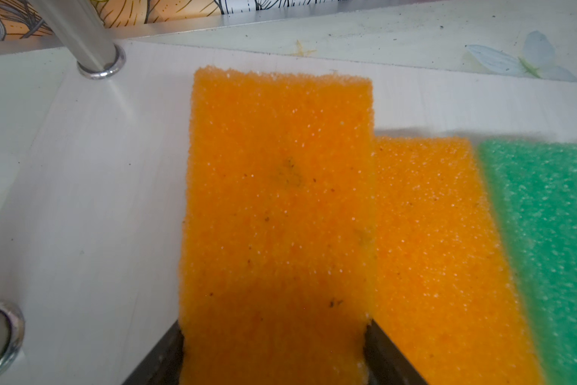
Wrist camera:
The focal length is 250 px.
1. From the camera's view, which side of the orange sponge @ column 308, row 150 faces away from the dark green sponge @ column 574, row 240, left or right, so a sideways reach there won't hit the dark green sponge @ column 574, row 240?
left
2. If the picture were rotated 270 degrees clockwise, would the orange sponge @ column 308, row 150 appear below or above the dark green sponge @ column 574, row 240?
below
